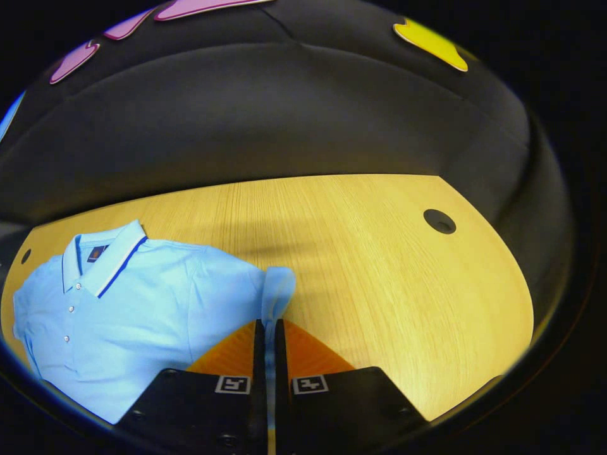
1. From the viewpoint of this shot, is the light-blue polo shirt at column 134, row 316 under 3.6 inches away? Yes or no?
no
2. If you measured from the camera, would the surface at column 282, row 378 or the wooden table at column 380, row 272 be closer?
the surface at column 282, row 378
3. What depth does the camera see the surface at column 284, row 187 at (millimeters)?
285 millimeters
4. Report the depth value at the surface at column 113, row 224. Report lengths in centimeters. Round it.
21 centimeters
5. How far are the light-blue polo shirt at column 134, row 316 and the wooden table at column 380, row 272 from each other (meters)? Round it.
0.24 meters
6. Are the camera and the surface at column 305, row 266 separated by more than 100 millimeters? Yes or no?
yes
